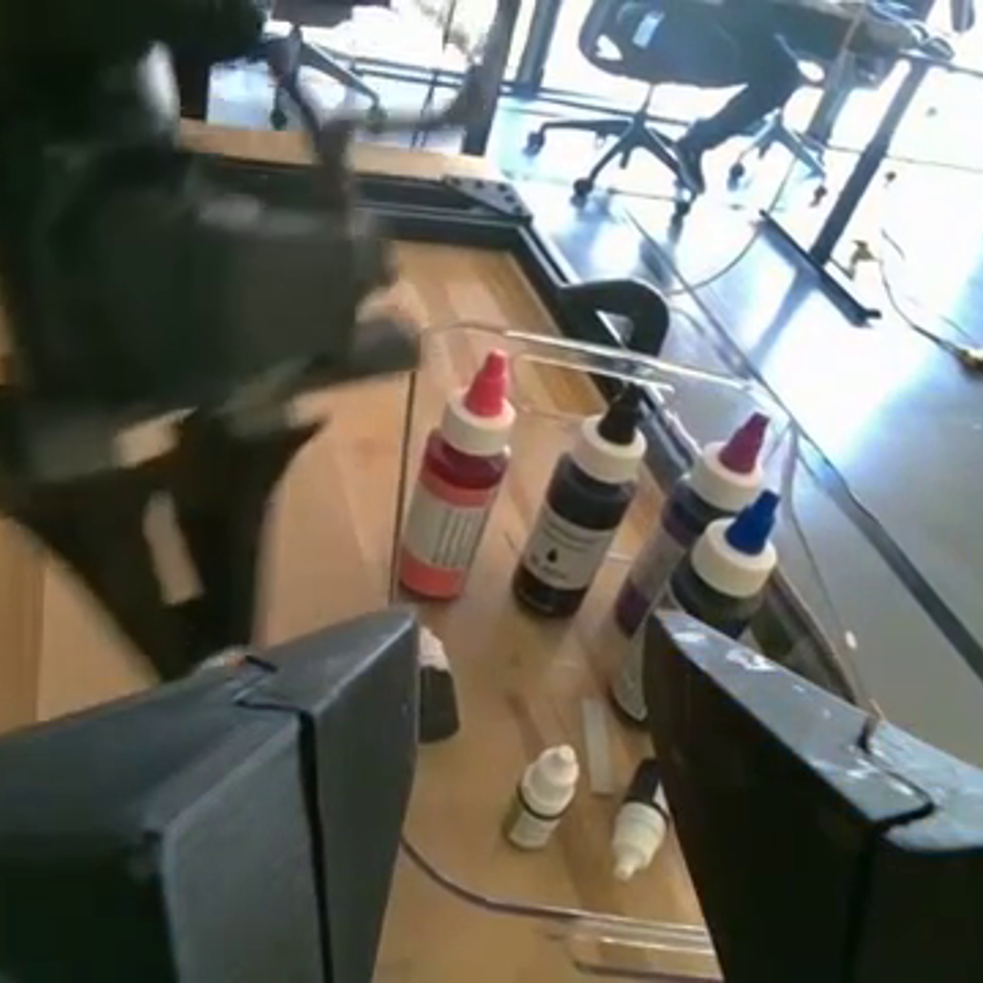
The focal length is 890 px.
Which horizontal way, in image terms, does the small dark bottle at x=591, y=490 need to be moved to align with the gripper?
left
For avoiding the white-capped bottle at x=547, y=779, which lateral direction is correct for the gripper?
left
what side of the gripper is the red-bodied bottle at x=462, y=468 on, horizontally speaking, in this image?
left
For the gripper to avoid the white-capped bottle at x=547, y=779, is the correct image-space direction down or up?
up
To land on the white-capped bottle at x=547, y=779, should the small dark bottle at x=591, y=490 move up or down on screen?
down
